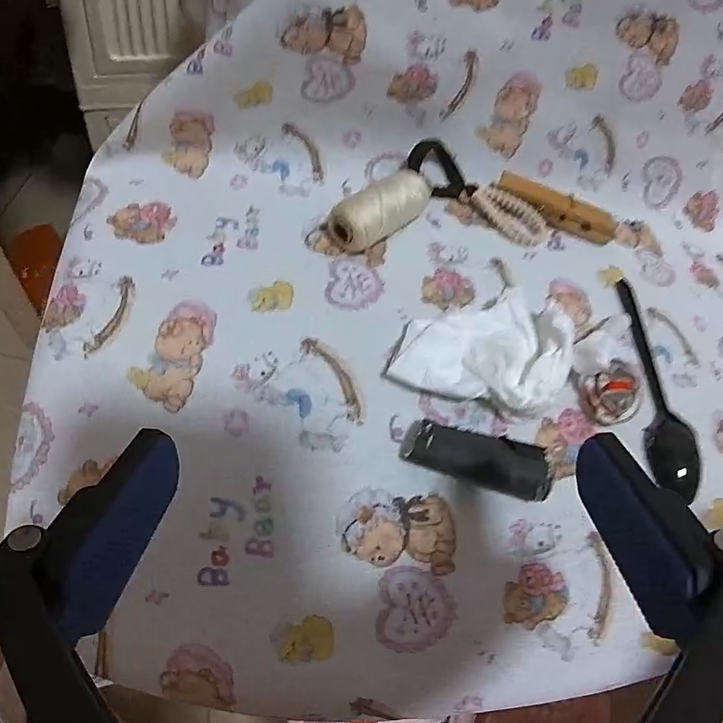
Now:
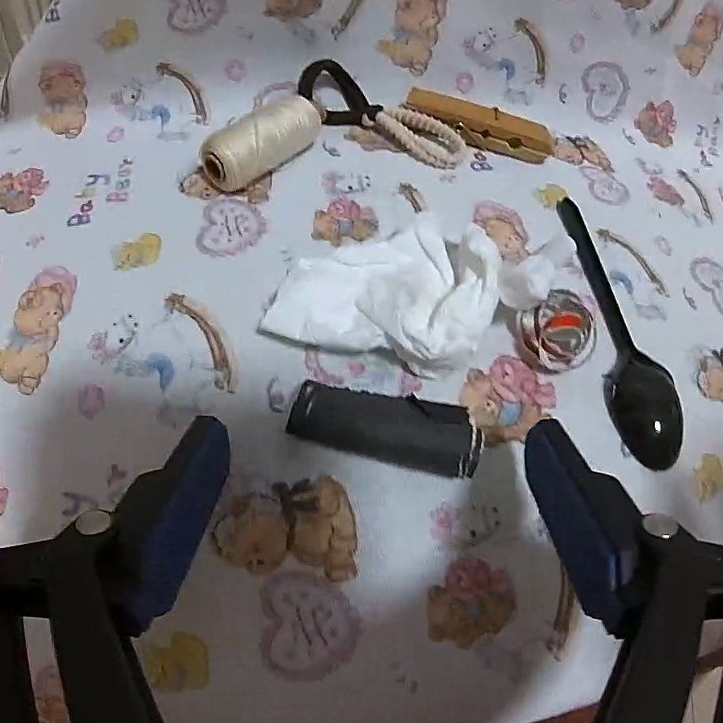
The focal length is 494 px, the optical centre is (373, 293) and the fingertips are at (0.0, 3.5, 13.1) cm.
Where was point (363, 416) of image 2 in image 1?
[466, 450]
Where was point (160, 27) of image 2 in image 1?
[294, 94]
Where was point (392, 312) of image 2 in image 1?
[493, 370]
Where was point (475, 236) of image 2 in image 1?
[557, 313]
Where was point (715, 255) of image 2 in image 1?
out of view
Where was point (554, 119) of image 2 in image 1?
[616, 204]
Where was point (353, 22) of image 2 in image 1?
[459, 108]
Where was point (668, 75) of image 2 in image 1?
[716, 169]
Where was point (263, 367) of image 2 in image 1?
[386, 406]
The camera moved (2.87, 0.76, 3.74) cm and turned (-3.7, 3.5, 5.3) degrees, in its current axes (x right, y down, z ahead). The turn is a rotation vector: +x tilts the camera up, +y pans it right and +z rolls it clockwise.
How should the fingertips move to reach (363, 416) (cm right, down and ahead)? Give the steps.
Match in image 1: (466, 450)
Lens distortion: too large to triangulate
Depth ≈ 12.3 cm
Right of the camera = (x − centre x) × depth / focal length = (363 − 373) × 12.3 / 494 = -0.2 cm
Down from the camera = (y − centre y) × depth / focal length = (416 − 293) × 12.3 / 494 = 3.1 cm
Offset = (right, down, depth) − fingertips = (-0.2, 3.1, 12.3) − (0.0, 3.5, 13.1) = (-0.2, -0.4, -0.8) cm
Between the fingers? yes
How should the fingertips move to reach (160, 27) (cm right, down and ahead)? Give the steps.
Match in image 1: (294, 94)
Lens distortion: too large to triangulate
Depth ≈ 16.9 cm
Right of the camera ≈ -8.8 cm
Down from the camera ≈ -11.0 cm
Offset = (right, down, depth) − fingertips = (-8.8, -11.0, 16.9) − (0.0, 3.5, 13.1) = (-8.8, -14.5, 3.8) cm
Between the fingers? no
